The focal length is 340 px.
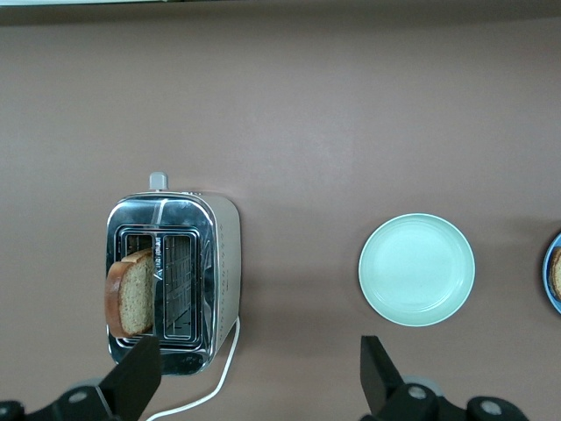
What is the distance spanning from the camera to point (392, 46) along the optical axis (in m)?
0.592

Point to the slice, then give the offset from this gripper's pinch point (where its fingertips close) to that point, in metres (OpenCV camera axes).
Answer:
(131, 294), offset (-0.183, 0.039, 0.265)

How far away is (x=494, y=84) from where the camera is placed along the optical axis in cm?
58.4

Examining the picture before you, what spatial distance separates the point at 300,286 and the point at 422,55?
0.462 metres

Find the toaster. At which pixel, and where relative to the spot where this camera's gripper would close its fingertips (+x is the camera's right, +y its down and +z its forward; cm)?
[215, 263], offset (-8.0, 0.3, 28.6)

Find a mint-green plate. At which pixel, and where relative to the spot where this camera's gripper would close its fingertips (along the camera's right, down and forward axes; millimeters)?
[416, 270], offset (248, 38, 438)

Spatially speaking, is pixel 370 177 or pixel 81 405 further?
pixel 370 177

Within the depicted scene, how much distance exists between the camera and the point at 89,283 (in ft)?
2.125

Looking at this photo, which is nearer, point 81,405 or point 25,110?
point 81,405

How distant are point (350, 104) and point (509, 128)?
0.917 ft

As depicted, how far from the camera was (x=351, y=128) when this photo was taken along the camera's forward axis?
1.978 ft

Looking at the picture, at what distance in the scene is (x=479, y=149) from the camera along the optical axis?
591mm

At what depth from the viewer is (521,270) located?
23.44 inches

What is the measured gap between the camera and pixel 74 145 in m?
0.636

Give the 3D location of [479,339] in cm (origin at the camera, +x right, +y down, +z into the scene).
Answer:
(35.4, 22.6, 60.6)

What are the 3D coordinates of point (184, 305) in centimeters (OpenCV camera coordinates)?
(-13.9, 12.8, 47.6)

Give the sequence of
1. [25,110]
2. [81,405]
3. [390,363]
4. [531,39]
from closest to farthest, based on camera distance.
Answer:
[81,405]
[390,363]
[531,39]
[25,110]

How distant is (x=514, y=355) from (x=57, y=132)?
935 mm

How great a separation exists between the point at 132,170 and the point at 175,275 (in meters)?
0.268

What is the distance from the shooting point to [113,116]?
0.629 metres
